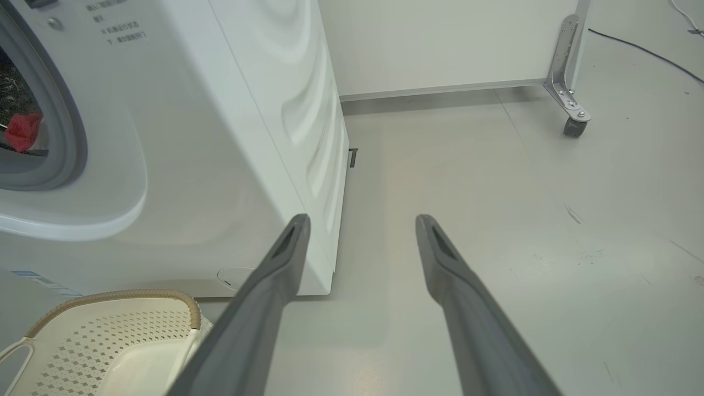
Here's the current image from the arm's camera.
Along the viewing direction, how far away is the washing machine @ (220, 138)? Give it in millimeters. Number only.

217

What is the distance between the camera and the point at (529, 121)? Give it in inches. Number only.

28.3

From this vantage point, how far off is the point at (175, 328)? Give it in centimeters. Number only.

41.7

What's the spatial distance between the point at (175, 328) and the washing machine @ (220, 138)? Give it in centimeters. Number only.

36.7

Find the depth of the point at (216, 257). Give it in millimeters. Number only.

361

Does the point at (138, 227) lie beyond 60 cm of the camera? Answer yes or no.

No

